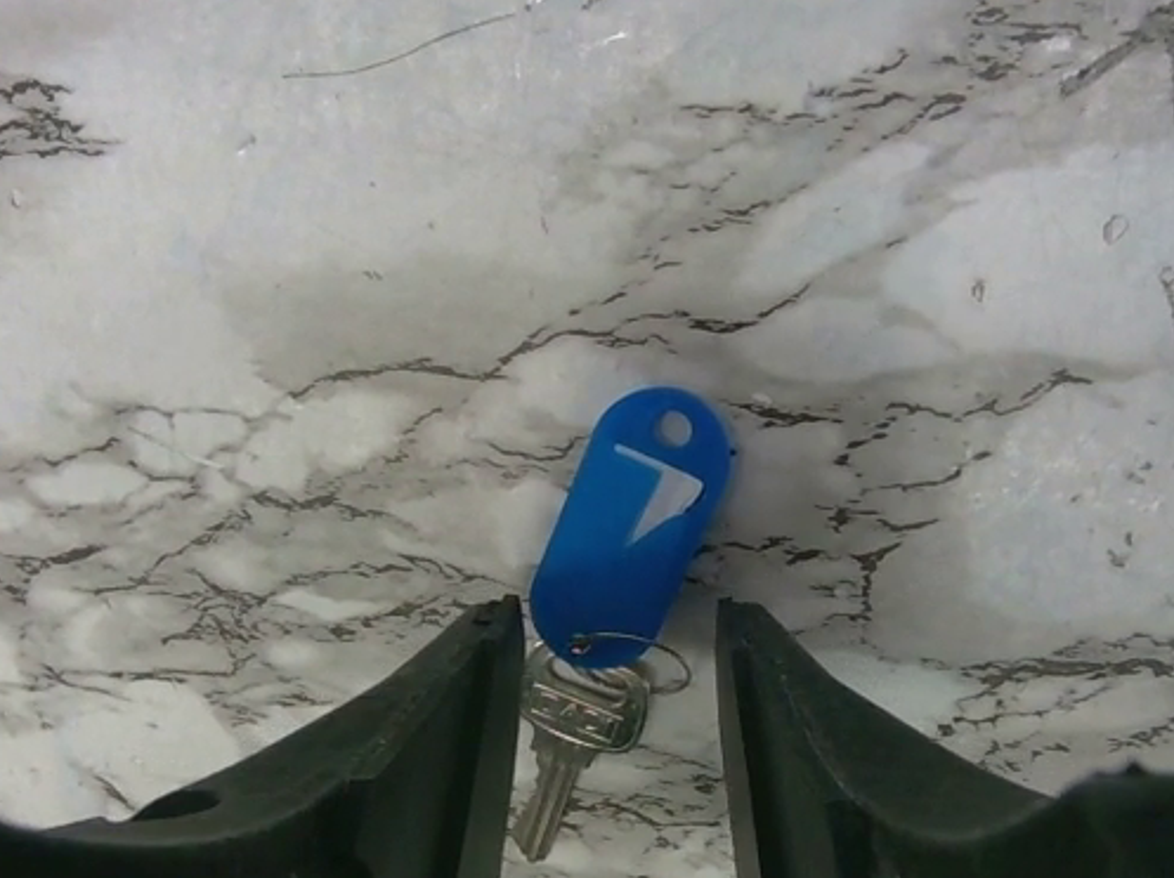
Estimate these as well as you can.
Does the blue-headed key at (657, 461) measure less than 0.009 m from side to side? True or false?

false

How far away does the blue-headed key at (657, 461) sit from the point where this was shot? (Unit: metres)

0.142 m

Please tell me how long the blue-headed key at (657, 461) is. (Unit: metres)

0.049 m

